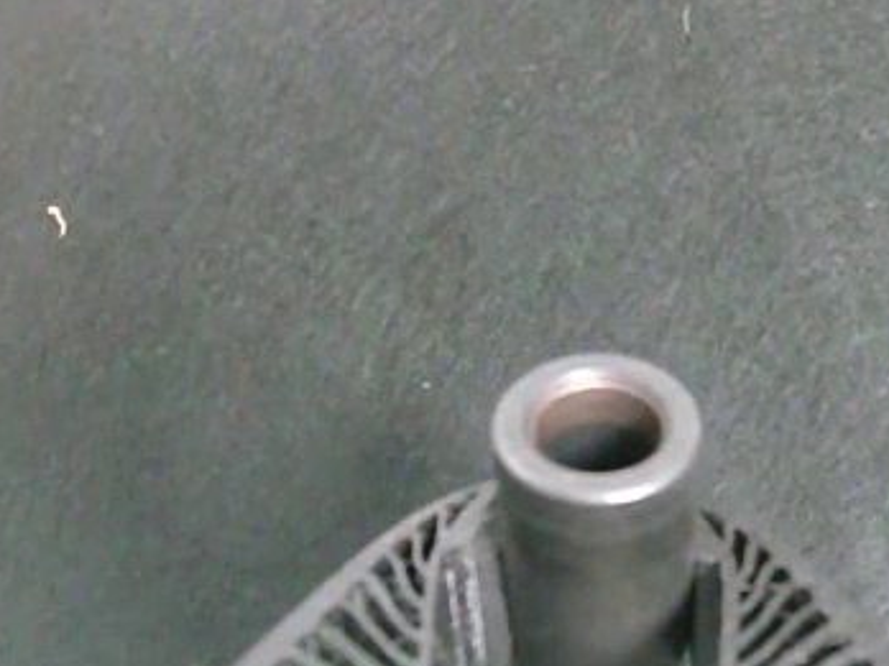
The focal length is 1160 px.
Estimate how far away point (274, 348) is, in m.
0.20
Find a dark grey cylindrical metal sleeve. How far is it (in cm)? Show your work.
Location: (593, 432)
Endpoints: (499, 540), (693, 540)
Size in the image = 693 - 499 = 194 px
Physical size: about 1.9 cm
Distance from the camera = focal length * physical size / size in the image = 1160 * 1.9 / 194 = 11.4 cm
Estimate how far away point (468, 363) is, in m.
0.19
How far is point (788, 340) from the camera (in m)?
0.18
